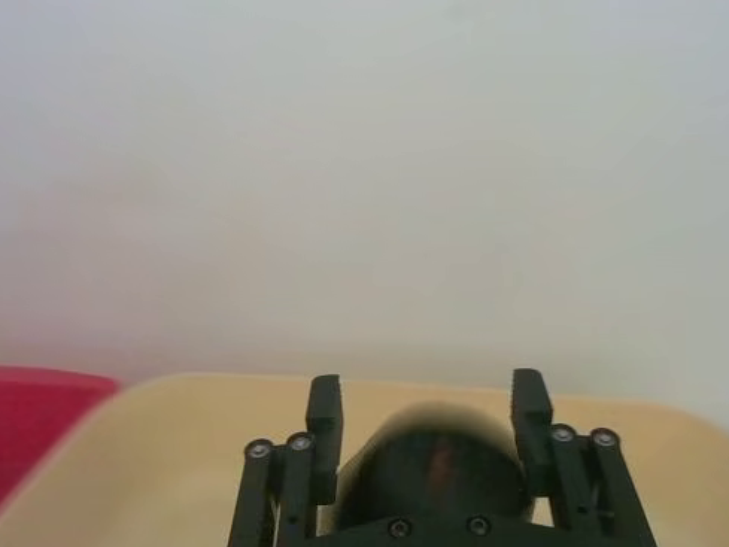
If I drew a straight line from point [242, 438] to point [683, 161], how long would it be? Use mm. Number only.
314
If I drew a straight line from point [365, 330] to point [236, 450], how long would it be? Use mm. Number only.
113
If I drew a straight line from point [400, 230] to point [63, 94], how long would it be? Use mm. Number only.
223
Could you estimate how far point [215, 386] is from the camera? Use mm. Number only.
366
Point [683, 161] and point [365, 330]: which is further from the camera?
point [365, 330]
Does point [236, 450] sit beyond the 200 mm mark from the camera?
yes
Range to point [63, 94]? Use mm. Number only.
367
